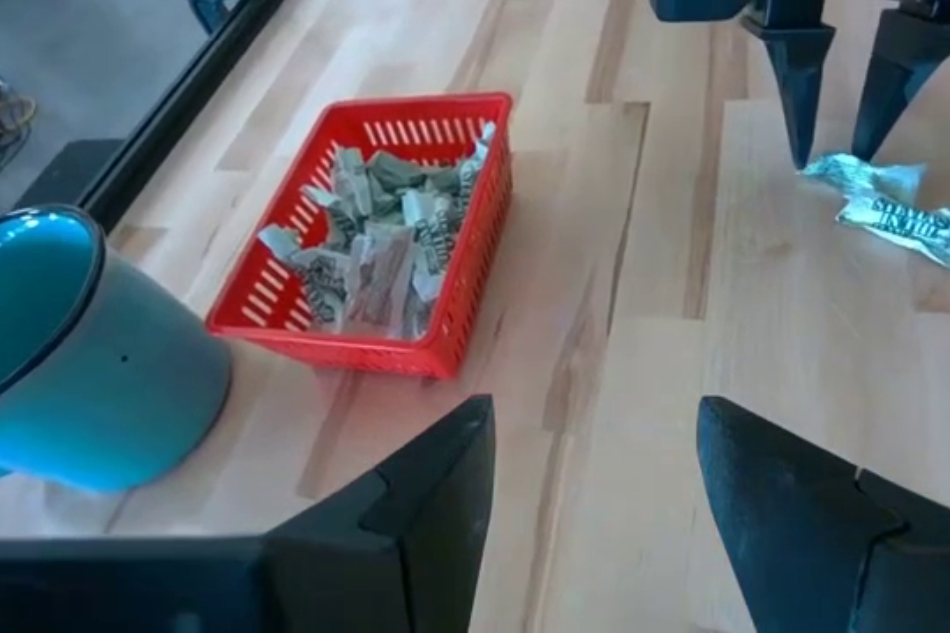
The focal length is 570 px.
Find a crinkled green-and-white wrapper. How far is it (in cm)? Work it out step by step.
Pixel: (880, 189)
Edges: (877, 233), (905, 167)
Size in the image = √((905 − 877)² + (233 − 167)²) = 72 px
Real size ≈ 3.5 cm
Distance from the camera = focal length × real size / size in the image = 570 × 3.5 / 72 = 27.7 cm
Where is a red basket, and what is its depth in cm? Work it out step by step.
Pixel: (425, 129)
Edges: (279, 191), (492, 253)
Size in the image = √((492 − 279)² + (253 − 191)²) = 222 px
Real size ≈ 11.4 cm
Distance from the camera = focal length × real size / size in the image = 570 × 11.4 / 222 = 29.3 cm
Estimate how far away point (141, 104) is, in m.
2.182
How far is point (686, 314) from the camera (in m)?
0.269
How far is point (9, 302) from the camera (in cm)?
26.5
